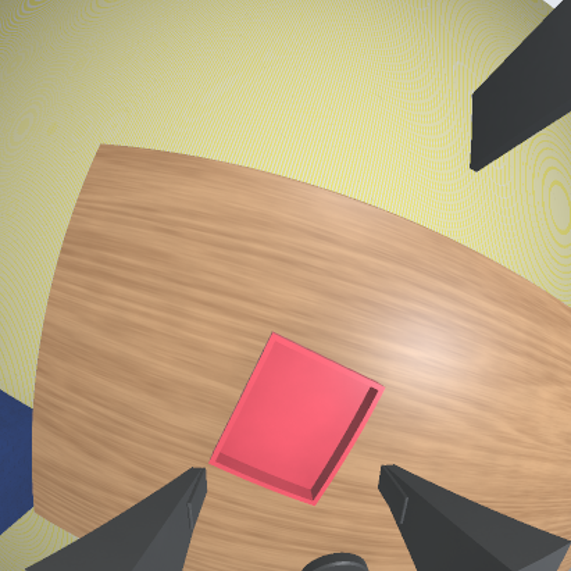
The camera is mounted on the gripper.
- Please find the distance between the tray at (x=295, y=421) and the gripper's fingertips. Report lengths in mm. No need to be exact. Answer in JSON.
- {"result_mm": 190}
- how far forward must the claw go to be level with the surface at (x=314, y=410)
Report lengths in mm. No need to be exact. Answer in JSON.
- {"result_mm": 185}
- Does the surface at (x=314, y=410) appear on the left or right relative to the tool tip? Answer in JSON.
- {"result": "right"}
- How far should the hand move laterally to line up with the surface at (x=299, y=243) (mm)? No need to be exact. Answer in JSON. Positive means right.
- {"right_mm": 18}
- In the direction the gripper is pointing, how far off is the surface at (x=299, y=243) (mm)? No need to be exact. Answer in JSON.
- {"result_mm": 185}
